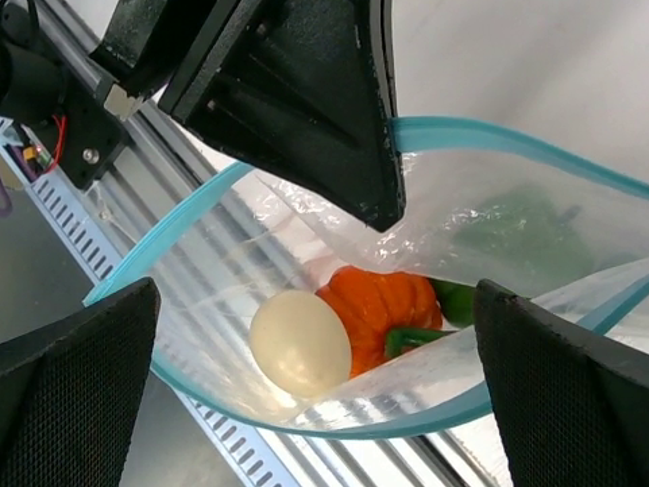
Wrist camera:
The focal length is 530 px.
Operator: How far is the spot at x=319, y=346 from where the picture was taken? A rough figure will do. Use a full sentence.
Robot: The spot at x=319, y=346 appears at a camera distance of 28 cm.
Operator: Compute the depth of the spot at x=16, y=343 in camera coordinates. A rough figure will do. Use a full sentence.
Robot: The camera sees the spot at x=16, y=343 at a depth of 10 cm.
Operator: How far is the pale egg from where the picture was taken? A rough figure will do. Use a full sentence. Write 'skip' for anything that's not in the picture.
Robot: The camera sees the pale egg at a depth of 28 cm.
